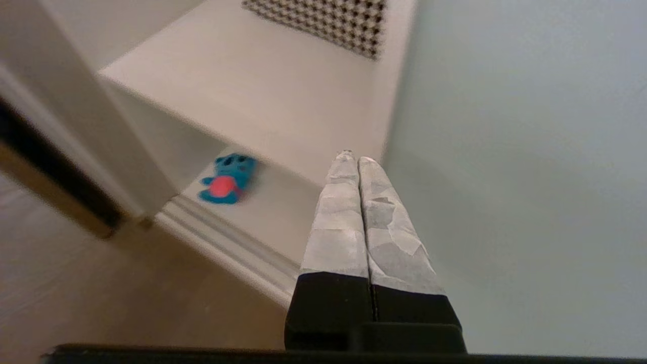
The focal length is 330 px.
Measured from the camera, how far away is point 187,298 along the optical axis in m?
0.929

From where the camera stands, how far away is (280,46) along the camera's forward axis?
0.710 metres

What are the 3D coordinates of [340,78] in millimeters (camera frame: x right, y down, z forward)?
(30, -208, 646)

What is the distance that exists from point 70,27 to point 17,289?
831mm

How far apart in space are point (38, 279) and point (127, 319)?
0.329 m

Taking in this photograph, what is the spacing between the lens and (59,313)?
90.5 centimetres

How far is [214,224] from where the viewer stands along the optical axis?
97.9 cm

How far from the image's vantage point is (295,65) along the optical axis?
672 mm

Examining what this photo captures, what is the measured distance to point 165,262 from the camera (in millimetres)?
992

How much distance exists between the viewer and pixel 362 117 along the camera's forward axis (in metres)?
0.583

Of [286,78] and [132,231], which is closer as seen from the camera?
[286,78]

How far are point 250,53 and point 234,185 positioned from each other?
40.0cm

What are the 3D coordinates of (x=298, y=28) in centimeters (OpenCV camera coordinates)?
(-6.1, -34.4, 72.2)

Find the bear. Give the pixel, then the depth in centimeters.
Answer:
(227,177), 96.8 centimeters

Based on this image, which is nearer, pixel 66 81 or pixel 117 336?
pixel 66 81

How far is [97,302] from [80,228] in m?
0.270

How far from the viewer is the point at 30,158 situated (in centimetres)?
73.3

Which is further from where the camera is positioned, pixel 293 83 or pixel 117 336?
pixel 117 336
